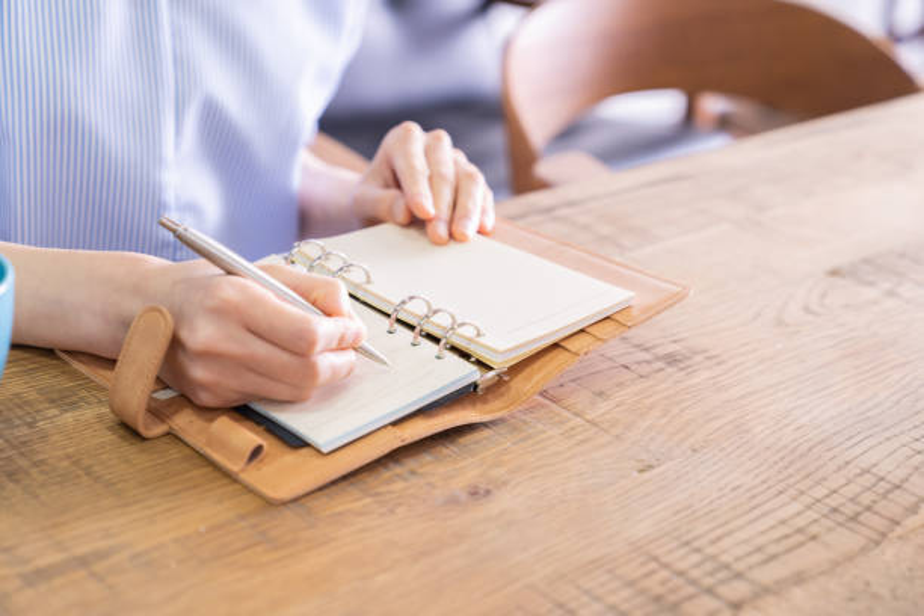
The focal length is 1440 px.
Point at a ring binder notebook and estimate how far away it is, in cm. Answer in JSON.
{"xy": [313, 465], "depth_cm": 64.2}
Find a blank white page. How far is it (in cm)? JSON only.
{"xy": [479, 289], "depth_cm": 77.3}
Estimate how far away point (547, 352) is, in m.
0.738
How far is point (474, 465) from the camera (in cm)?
67.2
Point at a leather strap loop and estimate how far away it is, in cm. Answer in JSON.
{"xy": [141, 370], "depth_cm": 66.1}
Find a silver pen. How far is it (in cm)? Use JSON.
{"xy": [249, 274], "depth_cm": 68.0}
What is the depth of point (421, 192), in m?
0.858
